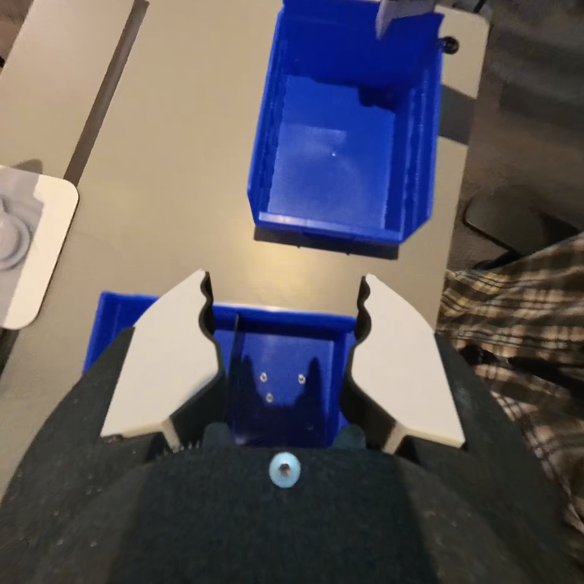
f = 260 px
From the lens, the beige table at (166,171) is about 39.7 cm away.
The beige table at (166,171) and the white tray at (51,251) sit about 20.2 cm from each other.
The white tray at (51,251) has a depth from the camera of 36.8 cm.
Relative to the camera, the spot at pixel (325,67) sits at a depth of 41.4 cm.
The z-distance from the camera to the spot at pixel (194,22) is 43.2 cm.
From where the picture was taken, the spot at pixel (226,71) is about 42.4 cm away.
